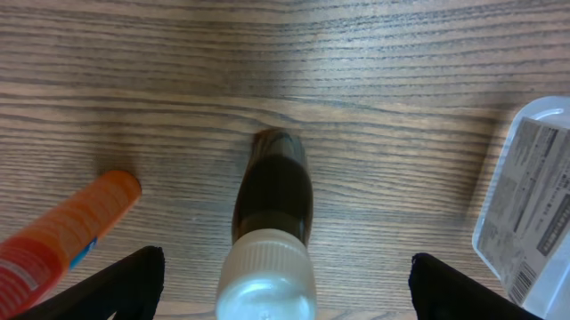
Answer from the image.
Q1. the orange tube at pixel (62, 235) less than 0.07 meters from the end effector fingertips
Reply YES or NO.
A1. NO.

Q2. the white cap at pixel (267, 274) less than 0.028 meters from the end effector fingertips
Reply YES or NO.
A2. YES.

